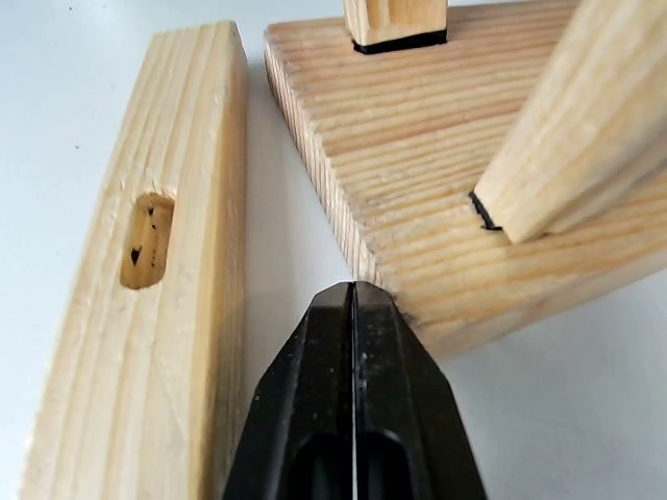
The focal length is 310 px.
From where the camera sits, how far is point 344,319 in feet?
0.23

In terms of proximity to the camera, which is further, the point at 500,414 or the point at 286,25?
the point at 286,25

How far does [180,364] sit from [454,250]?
0.07 meters

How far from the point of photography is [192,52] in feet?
0.41

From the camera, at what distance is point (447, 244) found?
0.09 metres

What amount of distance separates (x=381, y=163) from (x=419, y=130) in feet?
0.07

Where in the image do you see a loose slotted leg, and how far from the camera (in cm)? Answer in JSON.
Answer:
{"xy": [157, 261], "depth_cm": 8.5}

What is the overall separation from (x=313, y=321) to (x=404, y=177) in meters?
0.06

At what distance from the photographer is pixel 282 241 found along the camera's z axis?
0.356ft

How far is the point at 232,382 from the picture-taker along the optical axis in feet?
0.25

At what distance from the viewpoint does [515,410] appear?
84 mm

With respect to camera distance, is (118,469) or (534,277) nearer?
(118,469)

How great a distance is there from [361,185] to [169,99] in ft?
0.25

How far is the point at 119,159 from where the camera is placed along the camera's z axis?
0.320 feet

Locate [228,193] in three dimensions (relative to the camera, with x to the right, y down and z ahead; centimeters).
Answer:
(-3.5, -2.3, 9.6)

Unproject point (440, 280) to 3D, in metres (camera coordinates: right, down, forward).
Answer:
(0.025, 0.003, 0.083)

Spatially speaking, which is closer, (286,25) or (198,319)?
(198,319)

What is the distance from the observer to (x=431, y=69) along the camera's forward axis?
12.7 cm
